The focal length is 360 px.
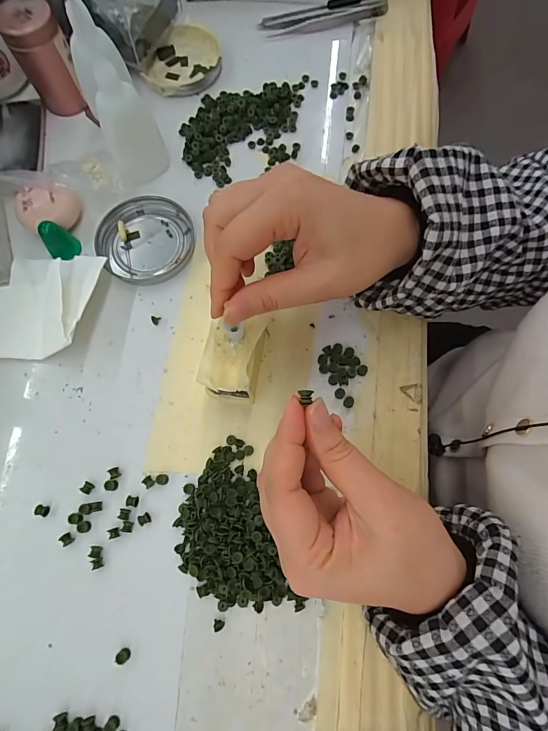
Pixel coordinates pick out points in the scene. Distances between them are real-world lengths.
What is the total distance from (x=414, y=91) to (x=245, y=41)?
0.576 ft

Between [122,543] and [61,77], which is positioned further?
[61,77]

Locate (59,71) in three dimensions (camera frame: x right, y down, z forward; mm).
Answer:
(-184, -251, 346)

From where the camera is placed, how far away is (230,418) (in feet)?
0.877

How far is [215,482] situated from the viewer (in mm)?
246

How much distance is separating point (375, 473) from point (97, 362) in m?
0.226

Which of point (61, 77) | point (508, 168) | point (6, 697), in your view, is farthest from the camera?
point (61, 77)

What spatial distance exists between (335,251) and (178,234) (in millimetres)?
172

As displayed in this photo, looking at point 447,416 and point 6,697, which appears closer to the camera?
point 6,697

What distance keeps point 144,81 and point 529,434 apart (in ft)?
1.465

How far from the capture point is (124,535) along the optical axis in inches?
9.48

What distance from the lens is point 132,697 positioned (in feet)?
0.696

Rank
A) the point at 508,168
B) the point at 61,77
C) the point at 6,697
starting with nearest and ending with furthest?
the point at 6,697
the point at 508,168
the point at 61,77

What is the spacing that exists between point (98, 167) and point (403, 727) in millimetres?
455

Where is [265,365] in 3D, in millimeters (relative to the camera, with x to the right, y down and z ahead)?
(-6, 2, 281)

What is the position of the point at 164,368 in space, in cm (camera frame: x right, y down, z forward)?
(-8.4, 0.5, 28.3)

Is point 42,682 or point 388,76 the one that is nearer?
point 42,682

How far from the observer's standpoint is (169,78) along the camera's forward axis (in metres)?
0.388

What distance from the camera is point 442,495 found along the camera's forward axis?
31.2 centimetres

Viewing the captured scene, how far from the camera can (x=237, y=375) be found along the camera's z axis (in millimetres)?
244

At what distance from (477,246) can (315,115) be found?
226 millimetres

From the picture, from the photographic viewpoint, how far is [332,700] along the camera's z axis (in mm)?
204

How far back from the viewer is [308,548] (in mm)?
149
